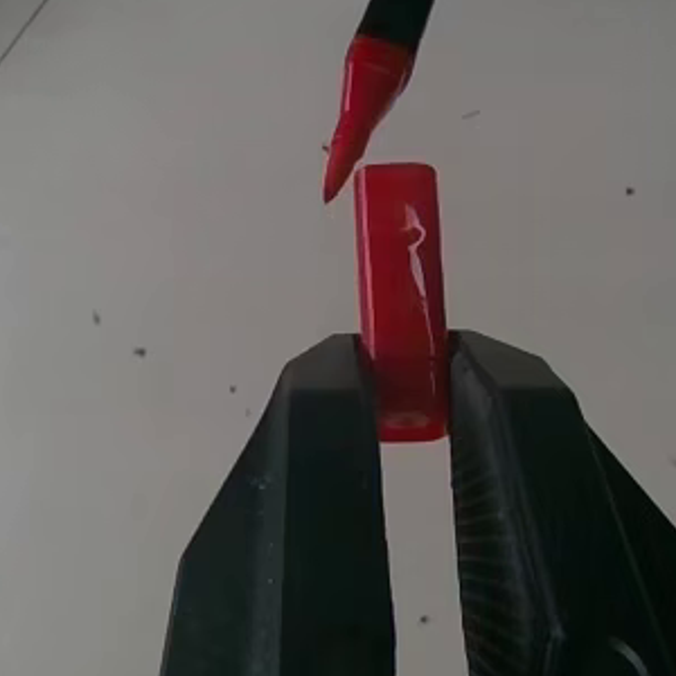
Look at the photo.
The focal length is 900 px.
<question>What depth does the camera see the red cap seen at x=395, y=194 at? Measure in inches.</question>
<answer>4.2</answer>
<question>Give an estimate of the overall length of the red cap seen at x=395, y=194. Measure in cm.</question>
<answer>3.3</answer>
